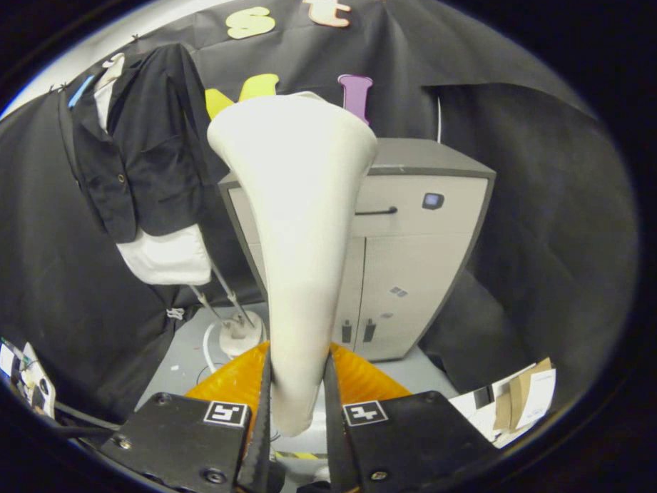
Query: camera to the point at x=180, y=339 distance pls
Answer in mm.
Result: 1002 mm.
Query: Is the grey floor at x=181, y=363 more remote from the camera than the point at x=199, y=392?
Result: Yes.
Query: is the point at x=123, y=327 closer than 320 mm to the camera
Result: No.
Query: Which one is deeper in the image, the point at x=192, y=309 or the point at x=481, y=154?
Result: The point at x=192, y=309.
Query: depth of the point at x=108, y=245
Answer in mm.
Result: 562 mm.
Query: Does the point at x=418, y=372 fall at a range of less than 300 mm from the camera?
Result: No.
Query: dist the grey floor at x=181, y=363 to the point at x=180, y=339, in mm?
Result: 205 mm.
